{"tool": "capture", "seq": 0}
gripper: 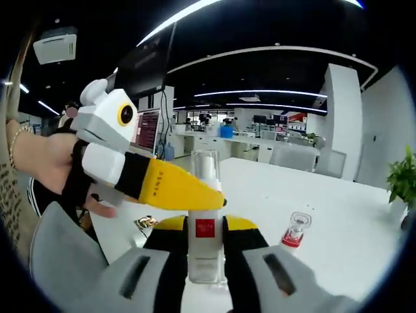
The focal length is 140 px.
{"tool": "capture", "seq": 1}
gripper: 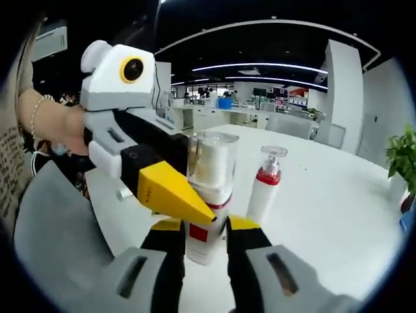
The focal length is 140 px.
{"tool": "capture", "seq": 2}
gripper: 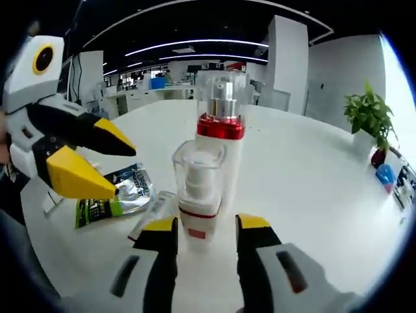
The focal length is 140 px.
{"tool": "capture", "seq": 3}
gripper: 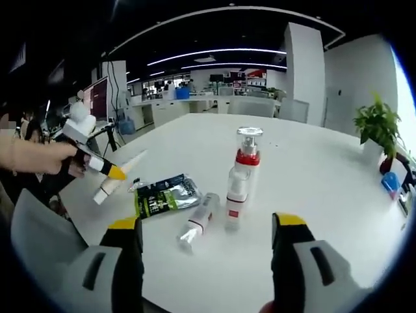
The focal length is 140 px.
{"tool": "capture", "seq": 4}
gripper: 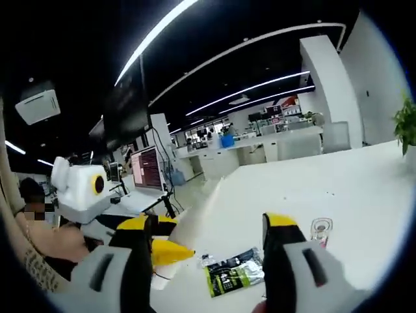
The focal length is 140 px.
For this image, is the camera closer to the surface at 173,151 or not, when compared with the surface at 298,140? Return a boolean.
false
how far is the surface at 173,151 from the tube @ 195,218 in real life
3.964 metres
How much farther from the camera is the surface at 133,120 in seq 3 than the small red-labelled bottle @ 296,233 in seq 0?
3.090 metres
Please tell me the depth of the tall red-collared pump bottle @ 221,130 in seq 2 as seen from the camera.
0.097 metres
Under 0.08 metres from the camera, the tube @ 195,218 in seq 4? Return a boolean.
false
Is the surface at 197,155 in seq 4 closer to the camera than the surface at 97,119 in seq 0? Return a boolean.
false
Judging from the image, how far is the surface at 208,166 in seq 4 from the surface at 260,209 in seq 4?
2.725 metres
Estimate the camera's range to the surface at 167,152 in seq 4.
4.121 metres
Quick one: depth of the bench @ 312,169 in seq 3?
0.354 metres
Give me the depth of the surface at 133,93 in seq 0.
0.553 metres
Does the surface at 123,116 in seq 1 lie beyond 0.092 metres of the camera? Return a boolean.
true
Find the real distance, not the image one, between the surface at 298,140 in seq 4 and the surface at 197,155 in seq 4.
2.508 metres
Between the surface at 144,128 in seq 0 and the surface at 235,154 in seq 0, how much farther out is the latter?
2.618 metres
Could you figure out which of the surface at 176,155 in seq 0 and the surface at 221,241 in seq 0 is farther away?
the surface at 176,155 in seq 0
